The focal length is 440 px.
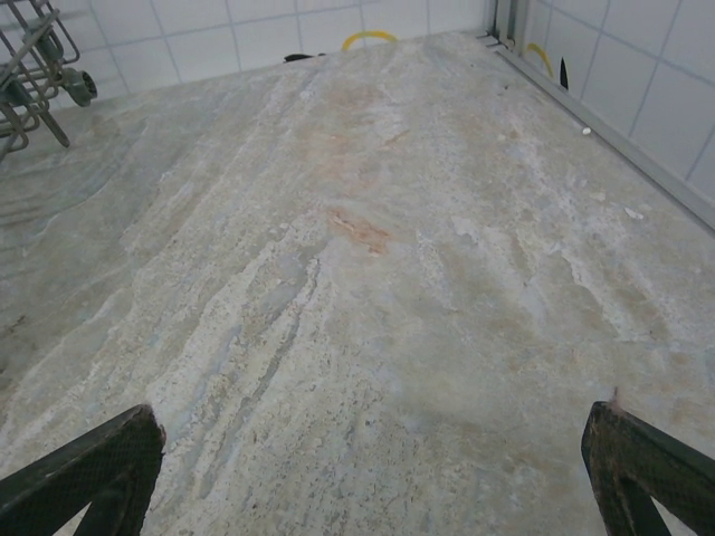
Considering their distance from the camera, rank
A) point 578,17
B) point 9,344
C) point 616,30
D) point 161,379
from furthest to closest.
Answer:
point 578,17 → point 616,30 → point 9,344 → point 161,379

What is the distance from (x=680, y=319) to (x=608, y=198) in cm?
9.2

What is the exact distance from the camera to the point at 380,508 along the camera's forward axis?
0.159m

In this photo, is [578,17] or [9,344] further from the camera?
[578,17]

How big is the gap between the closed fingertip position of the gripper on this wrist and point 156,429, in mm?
47

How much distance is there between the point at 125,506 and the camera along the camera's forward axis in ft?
0.272

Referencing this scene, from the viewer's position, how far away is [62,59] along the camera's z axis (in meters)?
0.401

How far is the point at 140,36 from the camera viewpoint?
1.523ft

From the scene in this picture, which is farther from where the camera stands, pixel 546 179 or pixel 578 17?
pixel 578 17

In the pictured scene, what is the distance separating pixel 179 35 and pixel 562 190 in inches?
17.06

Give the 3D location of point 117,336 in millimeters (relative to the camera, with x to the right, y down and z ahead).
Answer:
(-129, 36, 230)

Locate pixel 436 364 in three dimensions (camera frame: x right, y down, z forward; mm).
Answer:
(34, 43, 198)

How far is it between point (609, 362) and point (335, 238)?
157mm

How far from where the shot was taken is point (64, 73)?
409 mm

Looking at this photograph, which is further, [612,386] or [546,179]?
[546,179]

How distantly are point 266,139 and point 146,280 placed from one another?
0.527 feet

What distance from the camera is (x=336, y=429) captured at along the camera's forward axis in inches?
7.16

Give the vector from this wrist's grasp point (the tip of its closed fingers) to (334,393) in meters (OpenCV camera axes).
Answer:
(-0.014, 0.021, 0.099)

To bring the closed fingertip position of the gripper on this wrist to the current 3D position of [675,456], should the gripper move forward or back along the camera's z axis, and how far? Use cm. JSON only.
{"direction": "back", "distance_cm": 2.7}

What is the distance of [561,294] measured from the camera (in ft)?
0.712

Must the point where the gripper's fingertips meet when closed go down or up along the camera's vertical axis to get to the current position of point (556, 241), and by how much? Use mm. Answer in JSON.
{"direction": "up", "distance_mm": 50}

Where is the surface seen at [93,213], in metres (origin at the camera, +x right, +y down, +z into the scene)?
(-0.194, -0.040, 0.313)

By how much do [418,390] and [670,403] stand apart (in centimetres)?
10.1

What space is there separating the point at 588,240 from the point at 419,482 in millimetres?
160

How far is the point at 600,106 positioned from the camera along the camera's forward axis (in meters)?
0.399

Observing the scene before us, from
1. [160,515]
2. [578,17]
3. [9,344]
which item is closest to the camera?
[160,515]

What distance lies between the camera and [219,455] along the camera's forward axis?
0.180 metres
